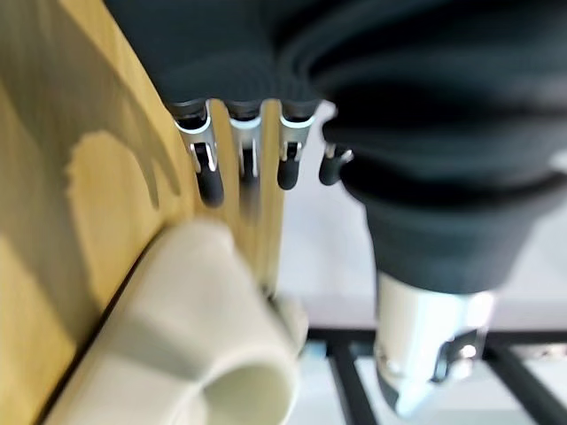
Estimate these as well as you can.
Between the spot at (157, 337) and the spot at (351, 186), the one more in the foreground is the spot at (351, 186).
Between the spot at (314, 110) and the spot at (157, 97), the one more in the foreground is the spot at (314, 110).
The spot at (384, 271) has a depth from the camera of 89 millimeters.
